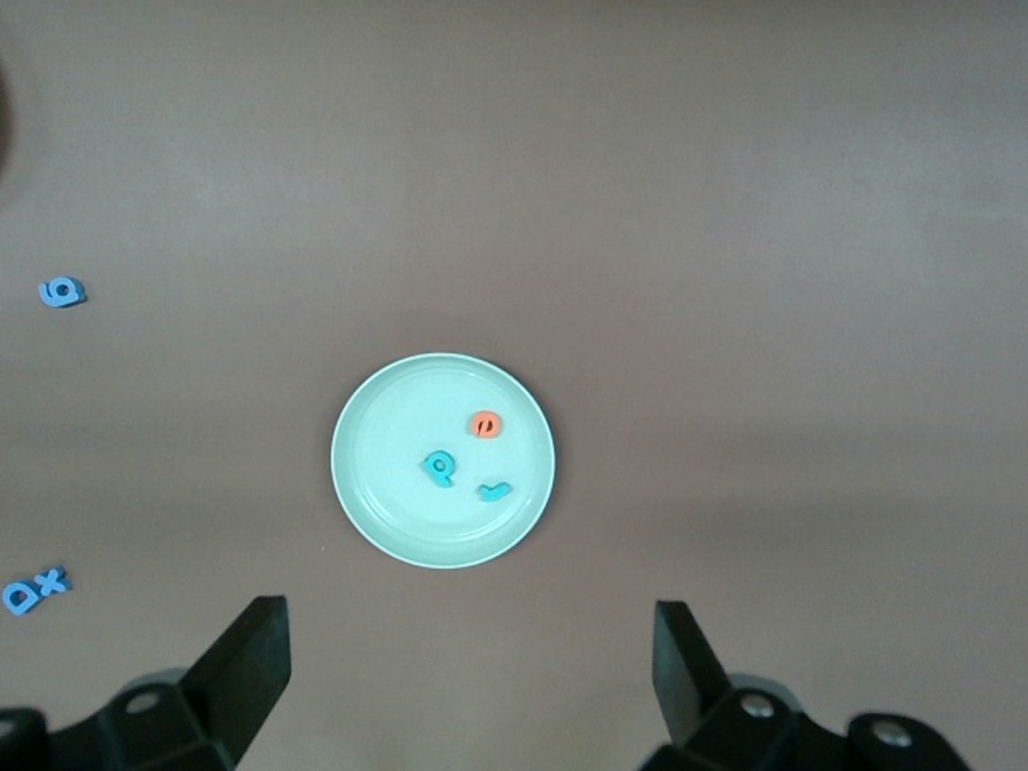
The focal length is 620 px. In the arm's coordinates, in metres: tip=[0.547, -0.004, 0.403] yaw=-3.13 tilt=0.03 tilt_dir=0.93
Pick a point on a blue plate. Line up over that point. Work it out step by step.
Blue plate: at (444, 489)
Going straight down, the gripper lands at: (508, 394)
Error right in the picture: about -0.061 m
Error up in the picture: about -0.089 m
Picture right, in the arm's axes = (cos(yaw), sin(yaw)) = (cos(-3.13), sin(-3.13)) = (-1.000, -0.012)
Picture up, in the arm's axes = (-sin(yaw), cos(yaw)) = (0.012, -1.000)
Move = error right * picture right + error up * picture up = -0.061 * (-1.000, -0.012) + (-0.089) * (0.012, -1.000) = (0.060, 0.090) m
Goal = tip + move = (0.547, -0.004) + (0.060, 0.090) = (0.607, 0.086) m
Length of the move = sqrt(0.060^2 + 0.090^2) = 0.108 m
Lined up to begin with (within 0.02 m)? 0.108 >= 0.02, so no
